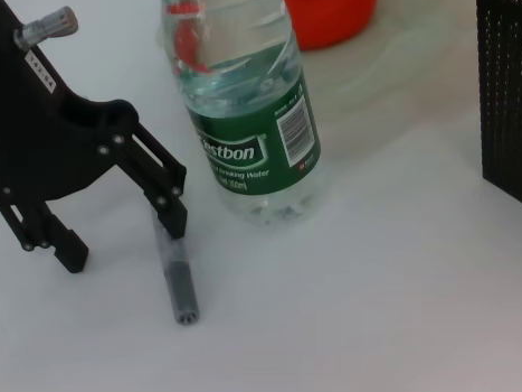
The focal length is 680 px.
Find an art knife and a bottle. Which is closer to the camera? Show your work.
Art knife: pixel (177, 272), depth ~ 34.1 cm
Bottle: pixel (244, 84), depth ~ 28.8 cm
Comparison: 28.8 < 34.1
Closer: bottle
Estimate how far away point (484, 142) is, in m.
0.310
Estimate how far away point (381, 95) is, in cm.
39.0
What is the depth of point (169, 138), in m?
0.428
